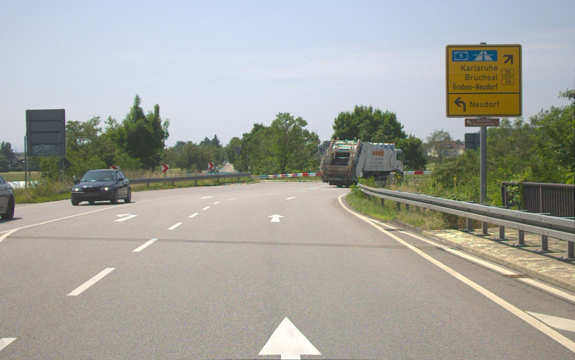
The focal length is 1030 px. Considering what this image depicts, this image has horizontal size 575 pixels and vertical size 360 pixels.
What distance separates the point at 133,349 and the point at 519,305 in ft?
15.5

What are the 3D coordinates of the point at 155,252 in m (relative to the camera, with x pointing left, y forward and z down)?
(2.17, 17.14, 1.27)

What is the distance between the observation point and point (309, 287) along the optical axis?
12454mm

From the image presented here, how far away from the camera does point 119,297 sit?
1142cm

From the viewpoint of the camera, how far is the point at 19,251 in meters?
17.2

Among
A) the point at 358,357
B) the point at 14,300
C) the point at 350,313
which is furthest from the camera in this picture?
the point at 14,300

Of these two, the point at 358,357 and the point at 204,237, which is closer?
the point at 358,357

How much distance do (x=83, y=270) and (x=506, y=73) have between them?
13341 millimetres

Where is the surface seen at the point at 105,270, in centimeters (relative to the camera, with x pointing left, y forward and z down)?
(251, 1428, 130)

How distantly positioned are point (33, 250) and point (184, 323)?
833 centimetres

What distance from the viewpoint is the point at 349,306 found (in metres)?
10.9

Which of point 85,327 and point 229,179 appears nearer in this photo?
point 85,327

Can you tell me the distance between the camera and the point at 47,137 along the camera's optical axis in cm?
5339

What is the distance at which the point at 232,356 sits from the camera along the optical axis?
26.1ft

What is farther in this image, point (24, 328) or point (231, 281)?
point (231, 281)

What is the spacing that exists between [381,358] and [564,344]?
1.76 metres

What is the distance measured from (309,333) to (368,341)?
546 mm

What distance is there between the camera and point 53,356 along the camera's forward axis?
7947 mm

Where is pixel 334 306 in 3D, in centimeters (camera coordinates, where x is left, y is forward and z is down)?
(-52, 1090, 137)

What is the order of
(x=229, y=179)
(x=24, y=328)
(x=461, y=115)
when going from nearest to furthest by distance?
(x=24, y=328), (x=461, y=115), (x=229, y=179)

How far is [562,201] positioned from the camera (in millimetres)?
18778

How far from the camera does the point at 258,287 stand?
12.4 meters

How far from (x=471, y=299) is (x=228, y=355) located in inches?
170
